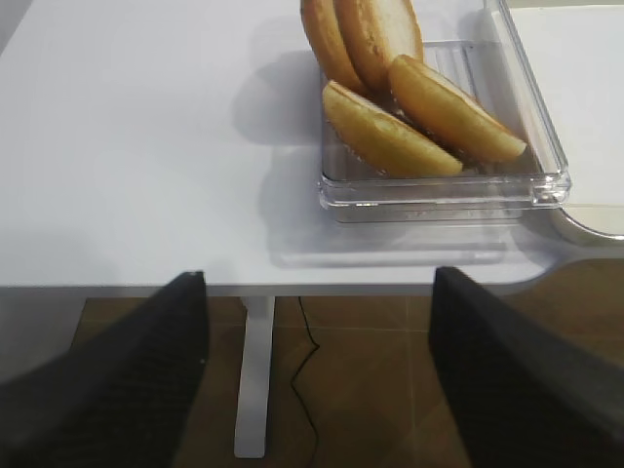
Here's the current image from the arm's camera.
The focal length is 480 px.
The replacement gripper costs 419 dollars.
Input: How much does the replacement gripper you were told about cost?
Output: 419 dollars
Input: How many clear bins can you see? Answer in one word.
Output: One
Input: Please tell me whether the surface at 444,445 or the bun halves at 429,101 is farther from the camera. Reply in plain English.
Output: Seen from the camera, of the surface at 444,445 and the bun halves at 429,101 the further one is the surface at 444,445.
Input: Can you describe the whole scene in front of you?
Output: A clear plastic bin holding several pieces of bread with browned crusts sits on a shiny, light-coloured surface. Part of a pale object shows at the right, beside the bin. Below the surface's front edge is a brownish area with a pale upright support and a thin dark cable, and two dark, blurry shapes, likely your gripper's fingers, are in the foreground.
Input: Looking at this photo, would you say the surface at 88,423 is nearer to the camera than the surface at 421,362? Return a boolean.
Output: true
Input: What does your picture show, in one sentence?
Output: It shows pieces of bread in a clear bin on a shiny light-coloured table, with two blurry dark shapes in the foreground.
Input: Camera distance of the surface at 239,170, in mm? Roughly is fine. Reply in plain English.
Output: The camera sees the surface at 239,170 at a depth of 336mm.
